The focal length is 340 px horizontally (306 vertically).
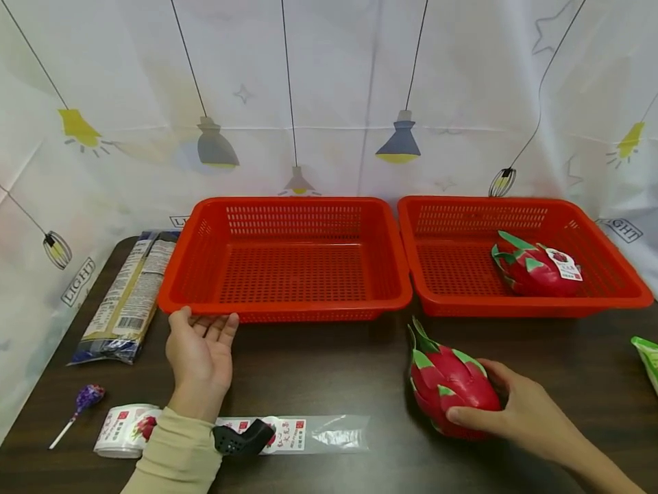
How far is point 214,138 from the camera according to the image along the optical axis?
1.783ft

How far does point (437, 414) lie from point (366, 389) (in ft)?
0.36

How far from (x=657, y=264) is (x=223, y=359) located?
75.7 centimetres

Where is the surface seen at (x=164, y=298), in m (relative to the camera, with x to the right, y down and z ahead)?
(-0.222, 0.077, 0.467)

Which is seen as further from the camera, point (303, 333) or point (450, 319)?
point (450, 319)

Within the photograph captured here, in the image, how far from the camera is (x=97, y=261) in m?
0.64

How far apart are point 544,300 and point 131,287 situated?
0.66 meters

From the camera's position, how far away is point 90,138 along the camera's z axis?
0.54m

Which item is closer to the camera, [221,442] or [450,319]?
[221,442]

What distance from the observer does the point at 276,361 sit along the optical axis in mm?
503

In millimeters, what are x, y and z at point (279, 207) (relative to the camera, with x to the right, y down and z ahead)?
(-95, -84, 660)

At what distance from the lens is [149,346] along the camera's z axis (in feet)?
1.80

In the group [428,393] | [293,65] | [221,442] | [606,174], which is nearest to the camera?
[221,442]

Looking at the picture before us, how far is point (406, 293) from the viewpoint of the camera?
46.3 cm

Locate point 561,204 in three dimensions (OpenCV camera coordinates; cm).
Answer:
(43.4, -8.7, 61.0)

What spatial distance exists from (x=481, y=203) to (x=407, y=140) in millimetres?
216

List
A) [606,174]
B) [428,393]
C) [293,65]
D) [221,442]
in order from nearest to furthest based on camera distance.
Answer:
1. [221,442]
2. [428,393]
3. [293,65]
4. [606,174]

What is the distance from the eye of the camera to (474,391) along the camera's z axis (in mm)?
378

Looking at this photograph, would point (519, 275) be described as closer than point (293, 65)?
No

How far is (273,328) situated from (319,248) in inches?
8.34

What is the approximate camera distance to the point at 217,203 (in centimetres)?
63.3

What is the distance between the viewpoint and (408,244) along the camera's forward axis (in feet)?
1.76

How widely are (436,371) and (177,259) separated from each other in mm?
405
